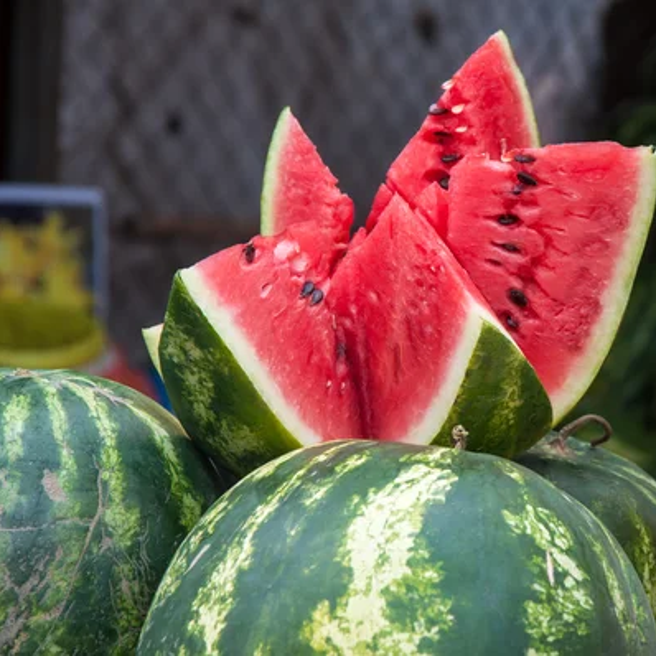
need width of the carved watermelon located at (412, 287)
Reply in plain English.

0.273 meters or so.

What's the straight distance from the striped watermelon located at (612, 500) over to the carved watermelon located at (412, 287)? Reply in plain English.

I'd say 0.147 meters.

